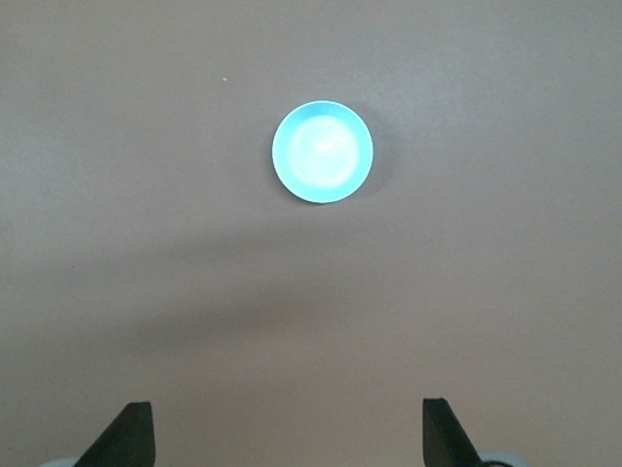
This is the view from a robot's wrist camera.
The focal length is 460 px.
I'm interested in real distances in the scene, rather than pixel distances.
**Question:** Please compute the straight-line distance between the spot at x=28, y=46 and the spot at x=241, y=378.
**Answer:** 51.8 cm

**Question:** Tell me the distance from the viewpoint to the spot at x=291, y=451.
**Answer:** 65.9 cm

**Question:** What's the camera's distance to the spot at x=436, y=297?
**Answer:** 61.5 cm

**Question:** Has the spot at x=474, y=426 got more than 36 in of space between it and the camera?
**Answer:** no

